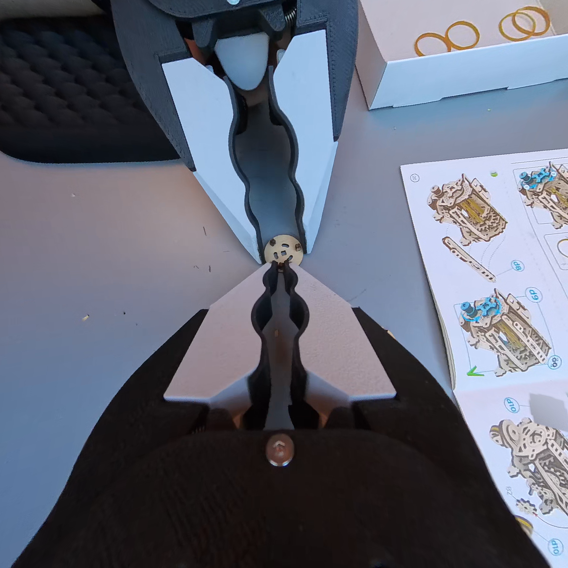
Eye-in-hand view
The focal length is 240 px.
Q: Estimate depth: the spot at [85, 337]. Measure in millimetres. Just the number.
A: 151
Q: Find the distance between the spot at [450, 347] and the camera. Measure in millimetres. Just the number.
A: 144
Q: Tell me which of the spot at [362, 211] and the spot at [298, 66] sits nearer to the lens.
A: spot at [298, 66]
